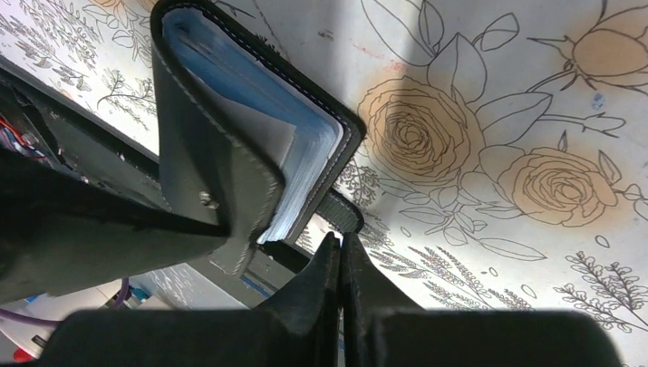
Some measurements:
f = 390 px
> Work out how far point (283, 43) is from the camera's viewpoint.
12.4 centimeters
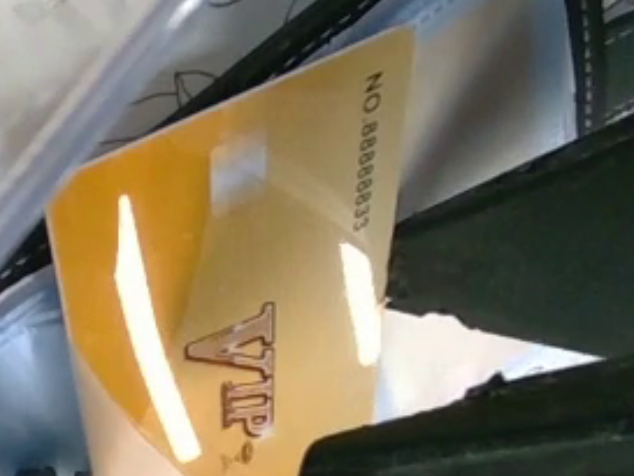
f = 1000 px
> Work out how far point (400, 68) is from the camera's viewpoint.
14.1 centimeters
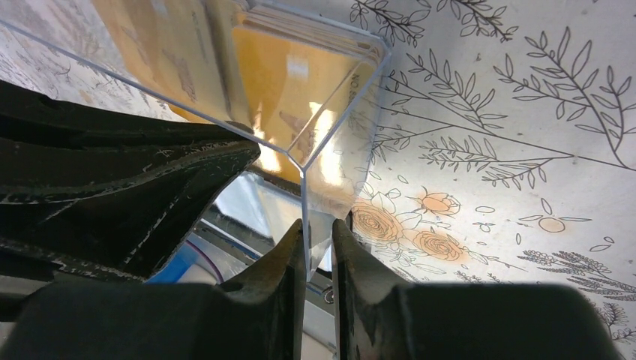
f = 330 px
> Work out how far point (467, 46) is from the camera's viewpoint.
10.0 centimeters
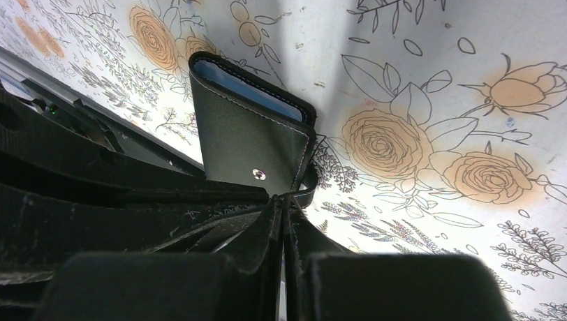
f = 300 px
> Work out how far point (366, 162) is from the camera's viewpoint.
14.7 centimeters
